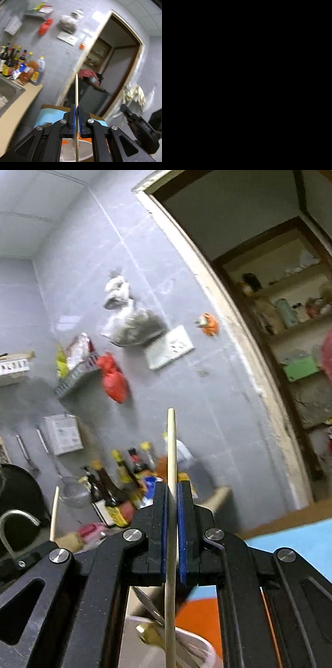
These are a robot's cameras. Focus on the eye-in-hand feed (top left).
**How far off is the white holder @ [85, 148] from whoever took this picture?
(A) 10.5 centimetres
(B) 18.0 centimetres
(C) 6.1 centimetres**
(B)

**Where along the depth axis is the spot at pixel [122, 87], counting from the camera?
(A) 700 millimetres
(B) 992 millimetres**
(B)

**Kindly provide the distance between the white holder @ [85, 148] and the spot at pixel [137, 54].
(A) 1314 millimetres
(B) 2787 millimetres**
(A)

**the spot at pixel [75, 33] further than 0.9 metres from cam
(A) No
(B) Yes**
(A)

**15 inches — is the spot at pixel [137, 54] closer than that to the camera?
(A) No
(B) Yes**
(A)

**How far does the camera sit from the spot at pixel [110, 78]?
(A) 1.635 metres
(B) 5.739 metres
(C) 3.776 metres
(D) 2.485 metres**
(A)

